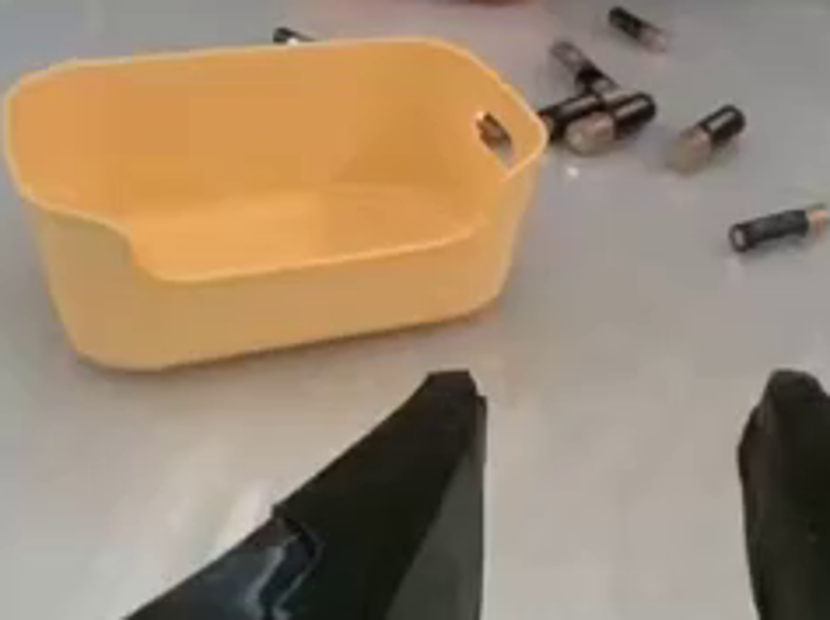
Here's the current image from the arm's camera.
<question>With the gripper fingers opening to 20 centimetres, is the yellow bin located at (271,190) too wide to fit between them? (Y/N)</question>
<answer>N</answer>
<question>Which side of the image should the yellow bin located at (271,190) move toward to become horizontally centred?</question>
<answer>right</answer>
<question>If the yellow bin located at (271,190) had to go to where the small black-and-copper battery located at (705,138) is, what would the move be in the camera's left/right, up/down and forward/back directions?</question>
<answer>right by 16.6 centimetres, up by 2.4 centimetres, forward by 5.7 centimetres</answer>
